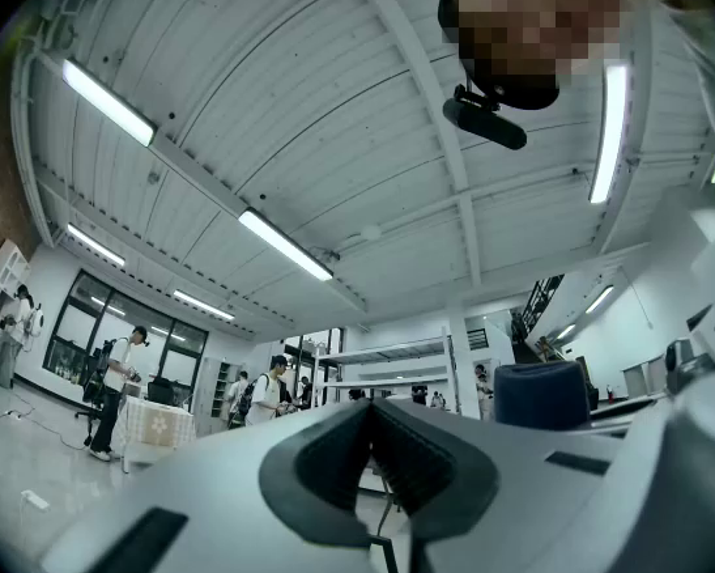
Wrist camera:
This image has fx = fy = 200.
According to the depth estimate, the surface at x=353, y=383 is 2.5 meters from the camera.
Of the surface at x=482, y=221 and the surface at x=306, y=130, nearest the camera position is the surface at x=306, y=130.
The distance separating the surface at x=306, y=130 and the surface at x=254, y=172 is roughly 0.6 meters.
